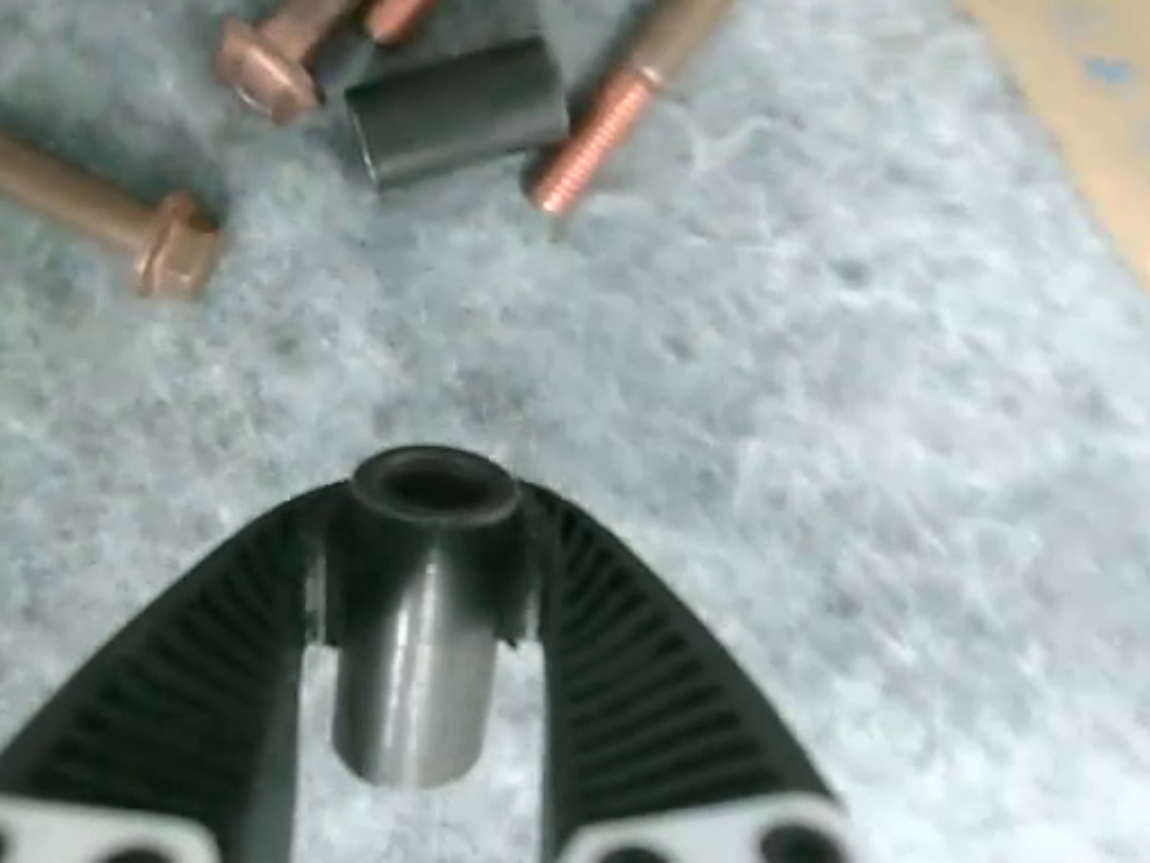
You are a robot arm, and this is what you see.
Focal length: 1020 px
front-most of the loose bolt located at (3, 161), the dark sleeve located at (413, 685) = dark sleeve
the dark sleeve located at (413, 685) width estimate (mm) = 21
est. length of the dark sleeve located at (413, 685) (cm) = 4.0
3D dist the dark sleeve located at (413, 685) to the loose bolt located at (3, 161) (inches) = 4.2
